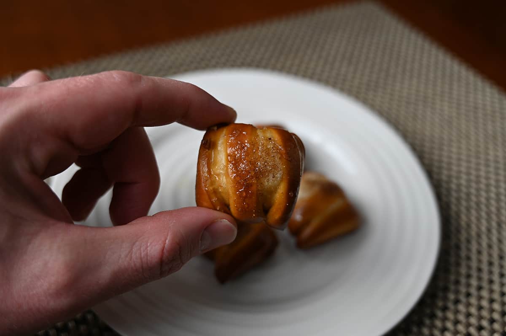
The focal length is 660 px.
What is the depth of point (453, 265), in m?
0.298
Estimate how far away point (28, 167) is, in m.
0.215
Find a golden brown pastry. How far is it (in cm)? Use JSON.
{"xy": [250, 172], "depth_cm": 23.0}
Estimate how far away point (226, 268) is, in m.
0.277
